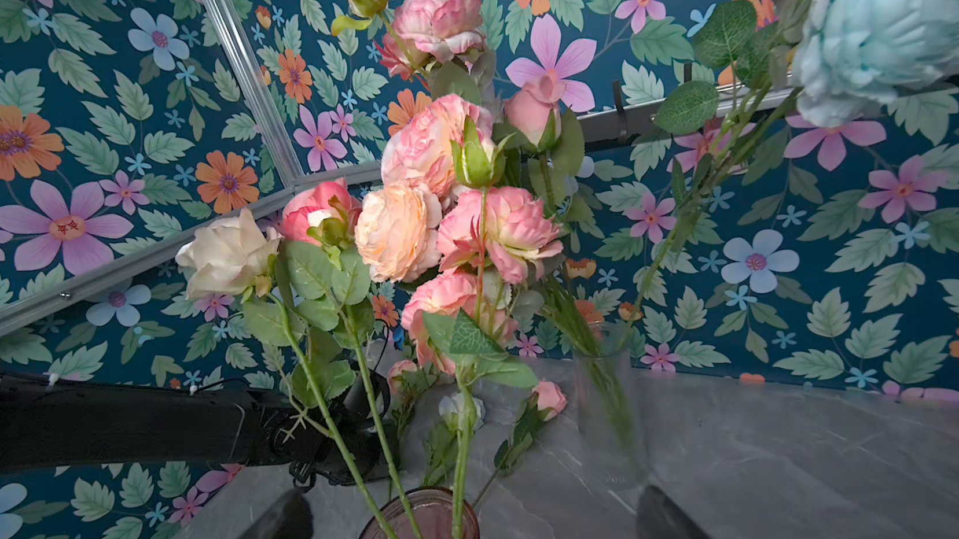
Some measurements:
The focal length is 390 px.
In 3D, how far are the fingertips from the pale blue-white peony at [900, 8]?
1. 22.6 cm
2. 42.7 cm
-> 1
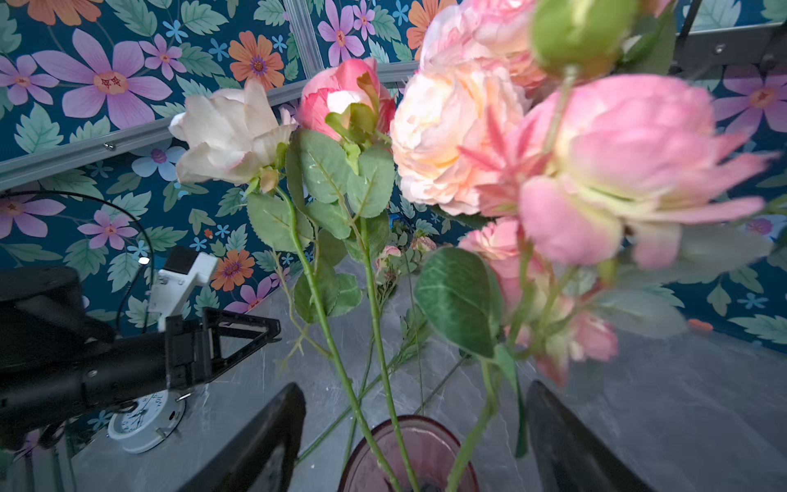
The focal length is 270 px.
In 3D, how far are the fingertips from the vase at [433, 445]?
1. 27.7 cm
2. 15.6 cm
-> 2
